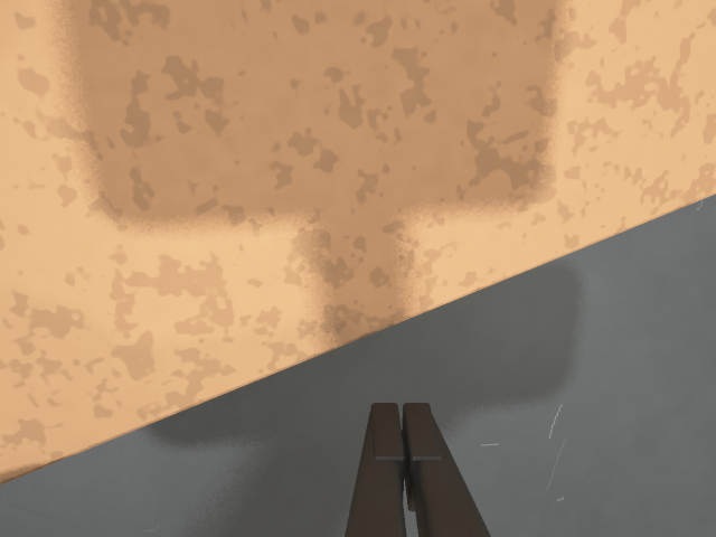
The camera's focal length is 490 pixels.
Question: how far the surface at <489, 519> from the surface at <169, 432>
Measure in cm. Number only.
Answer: 12.6

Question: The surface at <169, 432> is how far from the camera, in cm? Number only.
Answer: 15.1

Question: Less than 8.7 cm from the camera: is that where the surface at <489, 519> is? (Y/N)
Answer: N

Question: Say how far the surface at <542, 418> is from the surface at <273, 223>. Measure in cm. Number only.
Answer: 15.3

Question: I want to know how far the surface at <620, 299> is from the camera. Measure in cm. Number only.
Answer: 17.4

